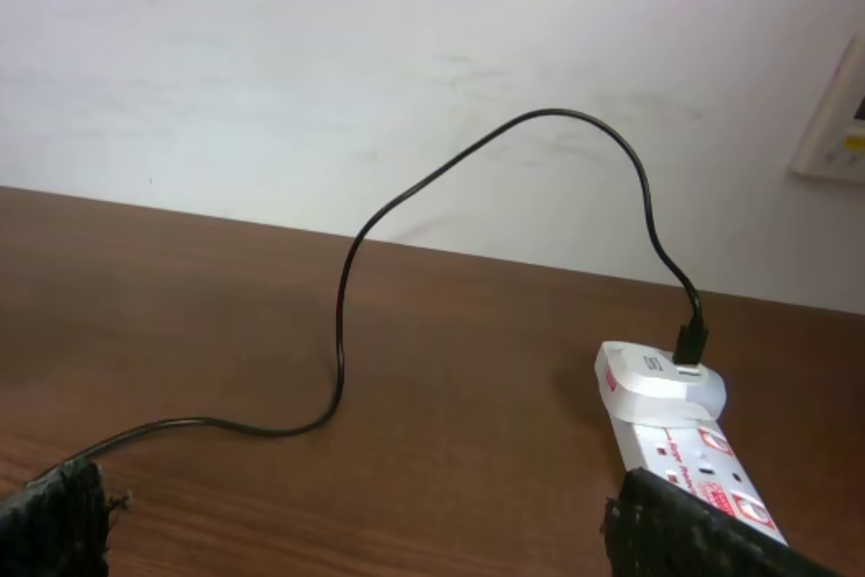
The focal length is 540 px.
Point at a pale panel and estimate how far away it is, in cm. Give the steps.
Pixel: (855, 107)
Edges: (842, 56), (842, 180)
Size in the image = 180 − 56 = 124 px
Real size ≈ 11.5 cm
Depth = focal length × real size / size in the image = 540 × 11.5 / 124 = 50.1 cm
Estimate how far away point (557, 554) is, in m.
0.285
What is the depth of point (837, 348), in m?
0.512
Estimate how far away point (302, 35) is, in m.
0.538
